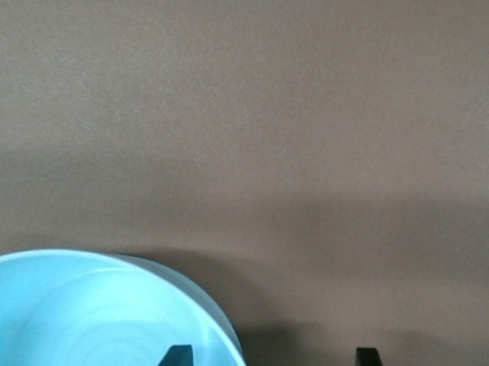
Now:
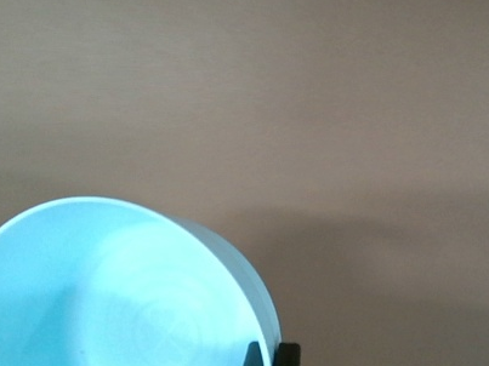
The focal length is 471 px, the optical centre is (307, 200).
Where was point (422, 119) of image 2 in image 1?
[356, 101]
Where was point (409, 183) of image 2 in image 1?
[342, 201]
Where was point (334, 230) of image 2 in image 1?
[230, 278]
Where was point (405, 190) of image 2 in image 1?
[337, 212]
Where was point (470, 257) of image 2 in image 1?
[441, 310]
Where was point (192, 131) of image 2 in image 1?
[2, 133]
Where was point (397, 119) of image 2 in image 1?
[318, 103]
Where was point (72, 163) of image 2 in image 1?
out of view
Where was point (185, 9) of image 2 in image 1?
out of view
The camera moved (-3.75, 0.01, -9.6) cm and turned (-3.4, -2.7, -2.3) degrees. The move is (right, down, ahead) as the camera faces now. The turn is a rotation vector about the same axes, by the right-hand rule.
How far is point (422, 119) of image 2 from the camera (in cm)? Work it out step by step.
Same point in image 1: (356, 101)
Lens distortion: small
With the camera's turn undone = (356, 101) rotated by (3.4, 2.7, 2.3) degrees = (384, 73)
Disparity in y = 73 - 119 = -46 px
Pixels from centre = 73 - 200 = -127 px
Depth = (focal length × move down - pixels from centre × move ahead) / disparity = (471 × 0.01 - (-127) × (-9.6)) / (-46) = (4.71 - 1219.2) / (-46) = -1214.49 / (-46) = 26.4 cm
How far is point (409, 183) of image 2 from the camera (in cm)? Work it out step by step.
Same point in image 1: (342, 201)
Lens distortion: small
With the camera's turn undone = (342, 201) rotated by (3.4, 2.7, 2.3) degrees = (365, 175)
Disparity in x = 365 - 409 = -44 px
Pixels from centre = 365 - 307 = 58 px
Depth = (focal length × move right - pixels from centre × move ahead) / disparity = (471 × (-3.75) - 58 × (-9.6)) / (-44) = (-1766.25 - (-556.8)) / (-44) = -1209.45 / (-44) = 27.5 cm
